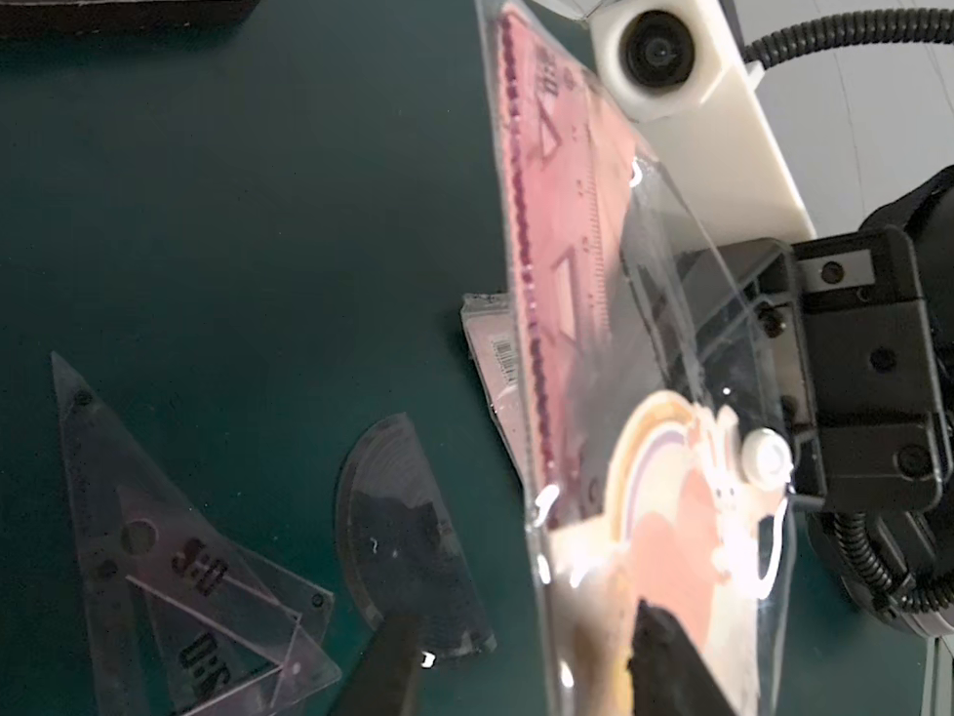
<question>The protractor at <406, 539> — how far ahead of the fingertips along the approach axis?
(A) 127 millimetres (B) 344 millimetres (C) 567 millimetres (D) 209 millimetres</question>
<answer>A</answer>
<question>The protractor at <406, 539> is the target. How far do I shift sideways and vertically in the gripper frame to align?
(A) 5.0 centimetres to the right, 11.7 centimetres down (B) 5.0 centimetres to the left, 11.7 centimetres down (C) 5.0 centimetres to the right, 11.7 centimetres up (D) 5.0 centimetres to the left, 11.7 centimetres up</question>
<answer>B</answer>
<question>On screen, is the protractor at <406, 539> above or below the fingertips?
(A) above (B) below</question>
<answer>A</answer>
